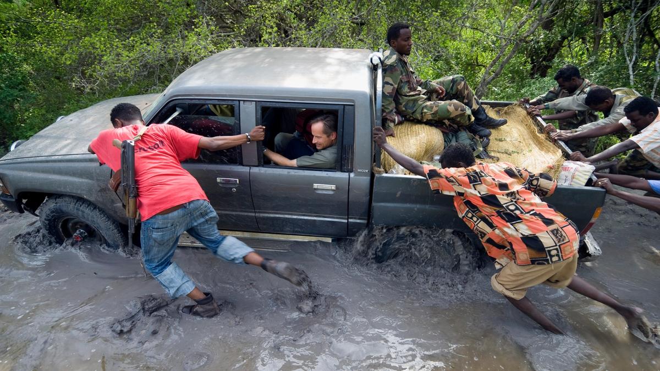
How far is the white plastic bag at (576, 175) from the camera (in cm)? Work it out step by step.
Edge pixels: (557, 179), (595, 179)
True span ≈ 29.3 cm
Span in the image = 595 − 557 = 38 px
Focal length ≈ 400 px
Distance = focal length × true span ÷ span in the image = 400 × 29.3 ÷ 38 = 308.4 cm
